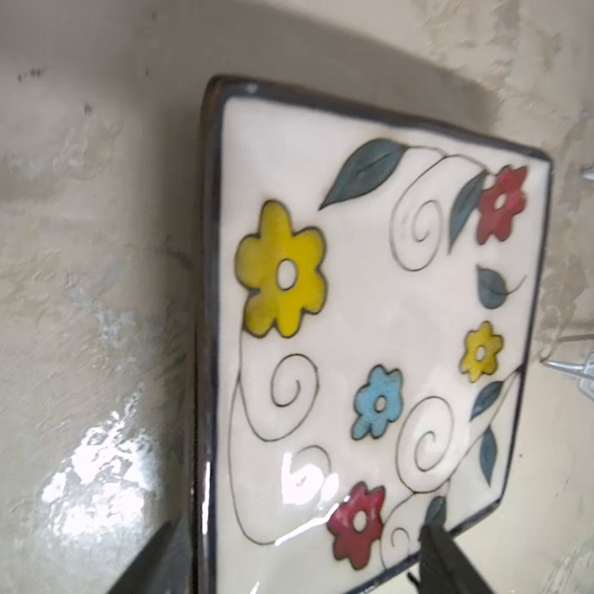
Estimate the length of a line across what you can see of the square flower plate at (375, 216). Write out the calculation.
True size: about 21.3 cm
Edge pixels: (363, 593), (377, 109)
Apparent size = sqrt((377 - 363)^2 + (593 - 109)^2) = 484 px
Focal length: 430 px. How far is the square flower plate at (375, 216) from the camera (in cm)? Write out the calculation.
Distance = focal length * true size / apparent size = 430 * 21.3 / 484 = 18.9 cm
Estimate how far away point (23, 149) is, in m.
0.14
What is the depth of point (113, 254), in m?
0.16
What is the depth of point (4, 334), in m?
0.14
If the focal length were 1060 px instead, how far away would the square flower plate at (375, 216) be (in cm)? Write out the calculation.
Distance = focal length * true size / apparent size = 1060 * 21.3 / 484 = 46.6 cm
